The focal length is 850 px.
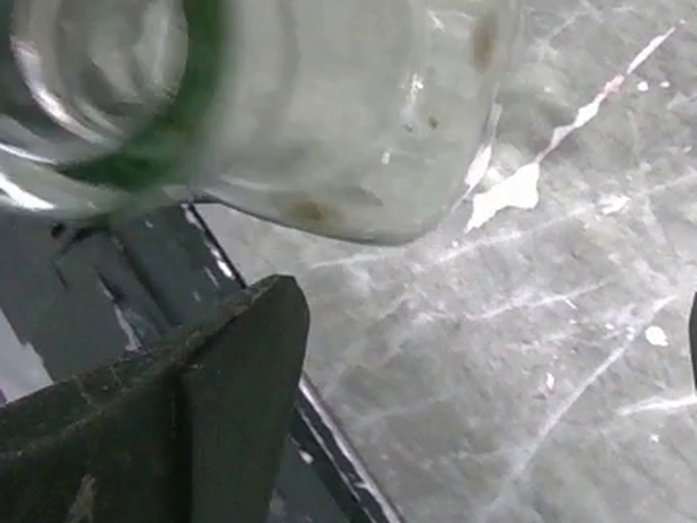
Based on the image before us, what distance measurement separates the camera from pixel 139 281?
1.466ft

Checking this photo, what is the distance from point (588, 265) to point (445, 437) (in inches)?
3.72

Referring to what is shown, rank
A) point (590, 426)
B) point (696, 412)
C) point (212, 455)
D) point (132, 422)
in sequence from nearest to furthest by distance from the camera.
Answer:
point (132, 422) → point (212, 455) → point (696, 412) → point (590, 426)

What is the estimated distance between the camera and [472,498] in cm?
35.0

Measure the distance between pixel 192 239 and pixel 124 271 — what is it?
4.4cm

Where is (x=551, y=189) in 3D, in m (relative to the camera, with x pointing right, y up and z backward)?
(0.081, 0.029, -0.333)

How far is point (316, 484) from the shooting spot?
391 millimetres

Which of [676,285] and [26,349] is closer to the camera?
[676,285]

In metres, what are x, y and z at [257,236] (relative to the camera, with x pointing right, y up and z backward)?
(-0.040, 0.012, -0.413)

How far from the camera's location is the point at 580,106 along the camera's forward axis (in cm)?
32.6

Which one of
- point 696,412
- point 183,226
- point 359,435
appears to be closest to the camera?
point 696,412

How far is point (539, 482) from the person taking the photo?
335 millimetres

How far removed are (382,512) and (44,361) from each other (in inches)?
8.02

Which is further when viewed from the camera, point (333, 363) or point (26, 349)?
point (26, 349)

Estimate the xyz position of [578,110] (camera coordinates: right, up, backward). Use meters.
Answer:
(0.091, 0.060, -0.327)

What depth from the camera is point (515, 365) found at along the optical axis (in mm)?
341

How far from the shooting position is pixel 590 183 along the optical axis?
0.32 metres

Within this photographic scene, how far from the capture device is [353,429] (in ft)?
1.25

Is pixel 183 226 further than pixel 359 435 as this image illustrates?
Yes

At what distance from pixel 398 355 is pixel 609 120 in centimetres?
13.4

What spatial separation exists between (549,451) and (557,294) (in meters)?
0.06

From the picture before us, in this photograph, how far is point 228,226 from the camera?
1.386ft

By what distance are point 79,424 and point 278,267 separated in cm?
31.3
